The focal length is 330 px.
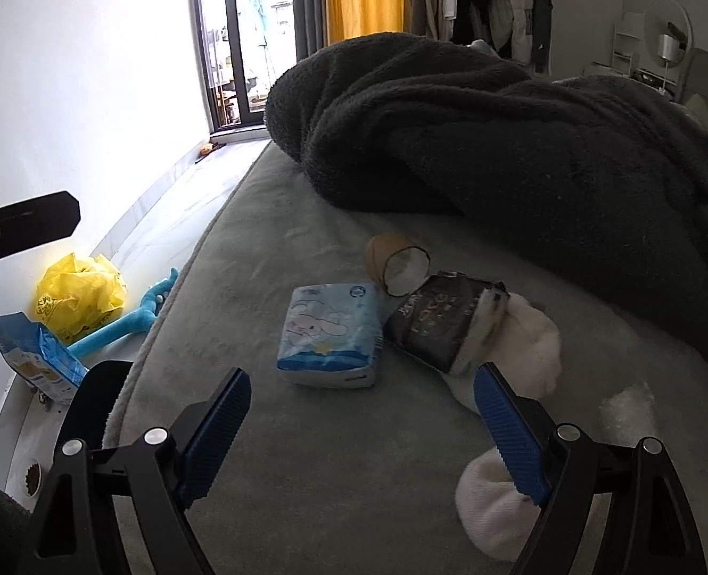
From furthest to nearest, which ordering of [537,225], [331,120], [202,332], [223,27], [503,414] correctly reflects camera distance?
[223,27]
[331,120]
[537,225]
[202,332]
[503,414]

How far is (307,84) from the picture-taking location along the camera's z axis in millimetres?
326

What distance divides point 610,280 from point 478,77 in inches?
9.88

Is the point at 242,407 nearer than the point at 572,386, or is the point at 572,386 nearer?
the point at 242,407

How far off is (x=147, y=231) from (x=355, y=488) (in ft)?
4.79

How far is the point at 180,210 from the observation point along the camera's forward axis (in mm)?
1332

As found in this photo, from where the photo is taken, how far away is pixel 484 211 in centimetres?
26.4

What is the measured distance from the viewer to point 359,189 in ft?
1.06

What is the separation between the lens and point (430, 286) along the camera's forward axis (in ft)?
0.68

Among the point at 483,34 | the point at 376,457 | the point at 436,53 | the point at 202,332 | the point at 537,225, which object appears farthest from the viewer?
the point at 483,34

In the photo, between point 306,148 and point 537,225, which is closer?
point 537,225

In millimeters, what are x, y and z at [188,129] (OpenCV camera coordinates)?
(-1060, -995, 1715)

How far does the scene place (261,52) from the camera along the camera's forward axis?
69.17 inches

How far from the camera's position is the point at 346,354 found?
0.18 m

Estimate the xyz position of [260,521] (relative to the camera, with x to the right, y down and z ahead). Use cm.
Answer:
(-4.5, 11.2, 12.2)

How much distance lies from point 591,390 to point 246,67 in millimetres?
2484

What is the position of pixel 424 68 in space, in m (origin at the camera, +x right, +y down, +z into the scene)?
(0.076, -0.240, 0.294)

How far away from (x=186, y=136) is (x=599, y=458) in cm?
221.4

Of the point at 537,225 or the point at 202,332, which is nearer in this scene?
the point at 202,332

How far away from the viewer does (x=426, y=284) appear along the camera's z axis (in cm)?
21.1

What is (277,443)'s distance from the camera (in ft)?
0.51

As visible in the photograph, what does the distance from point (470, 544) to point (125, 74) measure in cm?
182.8

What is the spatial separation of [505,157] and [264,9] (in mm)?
2270
